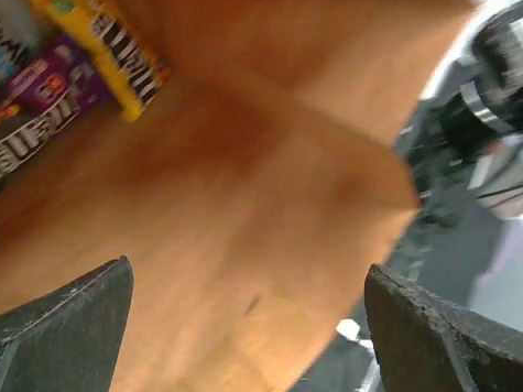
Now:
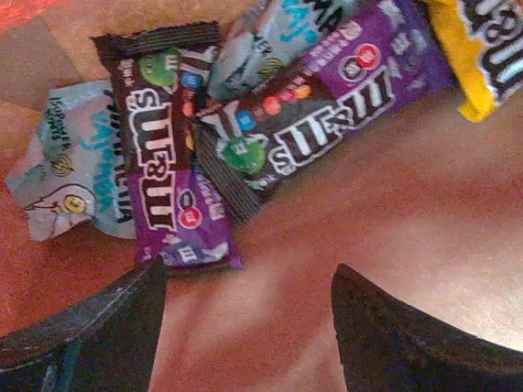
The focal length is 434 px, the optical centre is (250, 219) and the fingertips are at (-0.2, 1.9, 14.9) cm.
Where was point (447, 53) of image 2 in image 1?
[106, 80]
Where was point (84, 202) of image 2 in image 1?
out of view
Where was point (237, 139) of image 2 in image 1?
out of view
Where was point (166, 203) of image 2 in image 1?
out of view
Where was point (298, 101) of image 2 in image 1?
[11, 117]
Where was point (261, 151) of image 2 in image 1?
out of view
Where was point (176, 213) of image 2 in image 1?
out of view
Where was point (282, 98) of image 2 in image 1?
out of view
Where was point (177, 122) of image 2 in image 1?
out of view
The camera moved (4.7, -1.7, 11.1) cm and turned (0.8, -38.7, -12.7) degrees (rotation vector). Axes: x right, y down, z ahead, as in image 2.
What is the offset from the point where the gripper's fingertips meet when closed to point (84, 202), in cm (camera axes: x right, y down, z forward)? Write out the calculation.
In image 1: out of view, so can't triangulate
Estimated depth ≈ 23.6 cm
Right of the camera = (x - centre x) · depth / focal length = (84 - 250) · 23.6 / 434 = -9.0 cm
Down from the camera = (y - centre y) · depth / focal length = (202 - 219) · 23.6 / 434 = -0.9 cm
From the fingertips = (right, down, depth) - fingertips = (-9.0, -0.9, 23.6) - (-0.2, 1.9, 14.9) = (-8.8, -2.8, 8.7) cm
Would closing now pinch that exact spot? no
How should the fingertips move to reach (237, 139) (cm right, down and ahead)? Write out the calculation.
In image 1: out of view, so can't triangulate
Estimated depth ≈ 21.1 cm
Right of the camera = (x - centre x) · depth / focal length = (237 - 250) · 21.1 / 434 = -0.6 cm
Down from the camera = (y - centre y) · depth / focal length = (139 - 219) · 21.1 / 434 = -3.9 cm
From the fingertips = (right, down, depth) - fingertips = (-0.6, -3.9, 21.1) - (-0.2, 1.9, 14.9) = (-0.4, -5.8, 6.2) cm
Would closing now pinch that exact spot? no
